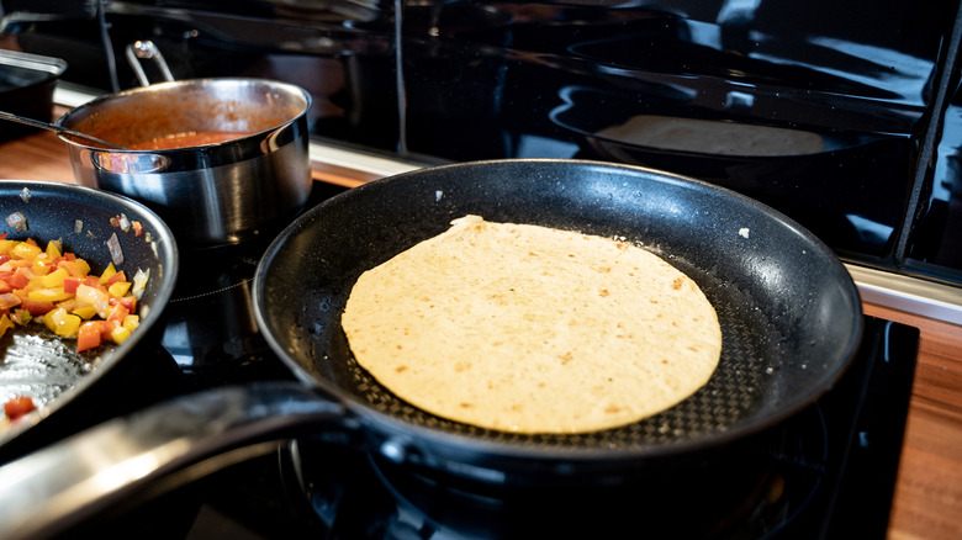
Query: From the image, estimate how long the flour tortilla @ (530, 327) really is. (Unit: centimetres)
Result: Maybe 17.3 cm.
